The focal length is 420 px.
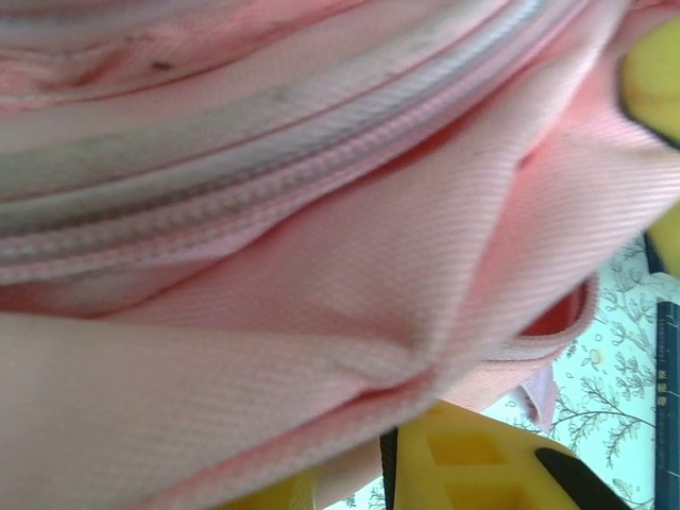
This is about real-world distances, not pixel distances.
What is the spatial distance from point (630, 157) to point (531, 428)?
213mm

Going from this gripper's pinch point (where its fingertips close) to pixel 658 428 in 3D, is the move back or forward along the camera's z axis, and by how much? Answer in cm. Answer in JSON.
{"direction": "forward", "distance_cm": 17.1}

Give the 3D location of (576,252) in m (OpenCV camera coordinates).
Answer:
(0.031, 0.000, 0.055)

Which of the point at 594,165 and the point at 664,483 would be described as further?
the point at 664,483

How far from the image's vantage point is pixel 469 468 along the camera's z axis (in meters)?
0.06

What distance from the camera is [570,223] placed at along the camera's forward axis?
0.06 meters

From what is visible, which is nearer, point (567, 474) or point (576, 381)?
point (567, 474)

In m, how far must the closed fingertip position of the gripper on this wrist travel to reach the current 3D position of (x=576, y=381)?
0.21

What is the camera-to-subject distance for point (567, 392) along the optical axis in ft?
0.80

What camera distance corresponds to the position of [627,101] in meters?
0.06

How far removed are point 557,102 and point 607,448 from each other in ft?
0.86

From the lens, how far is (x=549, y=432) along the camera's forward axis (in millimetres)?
232

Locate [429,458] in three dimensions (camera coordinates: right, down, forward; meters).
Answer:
(0.014, 0.032, 0.065)

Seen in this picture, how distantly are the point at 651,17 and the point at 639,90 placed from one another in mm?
15

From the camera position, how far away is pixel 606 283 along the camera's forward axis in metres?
0.29

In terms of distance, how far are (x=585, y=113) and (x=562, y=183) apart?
1.3cm

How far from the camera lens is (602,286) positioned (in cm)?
28.5

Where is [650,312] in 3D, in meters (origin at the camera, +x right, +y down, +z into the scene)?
(0.223, 0.042, 0.297)

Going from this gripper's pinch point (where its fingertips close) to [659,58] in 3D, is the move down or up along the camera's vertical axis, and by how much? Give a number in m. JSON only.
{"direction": "up", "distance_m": 0.063}

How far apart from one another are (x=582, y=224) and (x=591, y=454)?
247 mm

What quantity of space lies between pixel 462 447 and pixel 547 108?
0.188 ft

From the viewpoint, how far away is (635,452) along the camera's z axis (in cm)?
25.3

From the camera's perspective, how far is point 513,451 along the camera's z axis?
67 mm

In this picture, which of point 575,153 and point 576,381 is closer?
point 575,153

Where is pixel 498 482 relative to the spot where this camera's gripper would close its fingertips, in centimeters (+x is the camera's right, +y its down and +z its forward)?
(2.0, -0.2, -3.5)
